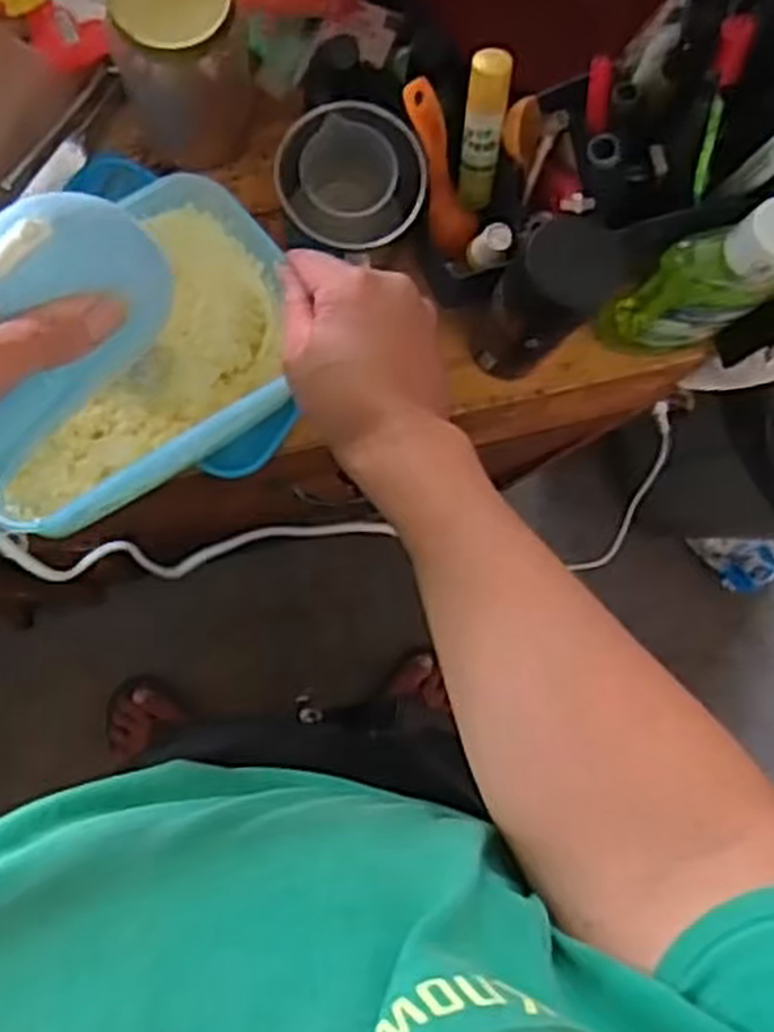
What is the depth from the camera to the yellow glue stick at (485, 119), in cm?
56.1
